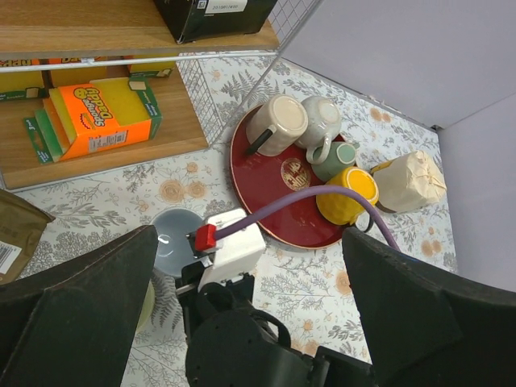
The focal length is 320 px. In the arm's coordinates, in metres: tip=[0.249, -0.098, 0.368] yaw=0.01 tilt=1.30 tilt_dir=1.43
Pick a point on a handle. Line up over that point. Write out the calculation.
Handle: at (271, 129)
Going straight down, the gripper lands at: (128, 291)
Error right in the picture ≈ 0.176 m
Error up in the picture ≈ 0.264 m
Picture right, in the arm's axes = (cos(yaw), sin(yaw)) = (cos(0.01), sin(0.01)) = (1.000, 0.010)
Picture up, in the arm's axes = (-sin(yaw), cos(yaw)) = (-0.010, 1.000)
Move = error right · picture right + error up · picture up = 0.176 · (1.000, 0.010) + 0.264 · (-0.010, 1.000) = (0.173, 0.266) m
Goal = tip + move = (0.249, -0.098) + (0.173, 0.266) = (0.422, 0.168) m
Distance to move = √(0.173² + 0.266²) = 0.317 m
Already lined up (within 0.02 m)? 0.317 ≥ 0.02, so no
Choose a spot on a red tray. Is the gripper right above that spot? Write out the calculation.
Red tray: at (264, 179)
Going straight down, the gripper lands at: (128, 291)
Error right in the picture ≈ 0.206 m
Error up in the picture ≈ 0.210 m
Picture right, in the arm's axes = (cos(yaw), sin(yaw)) = (cos(0.01), sin(0.01)) = (1.000, 0.010)
Picture up, in the arm's axes = (-sin(yaw), cos(yaw)) = (-0.010, 1.000)
Move = error right · picture right + error up · picture up = 0.206 · (1.000, 0.010) + 0.210 · (-0.010, 1.000) = (0.204, 0.212) m
Goal = tip + move = (0.249, -0.098) + (0.204, 0.212) = (0.453, 0.114) m
Distance to move = √(0.204² + 0.212²) = 0.294 m
Lined up (within 0.02 m)? 0.294 ≥ 0.02, so no
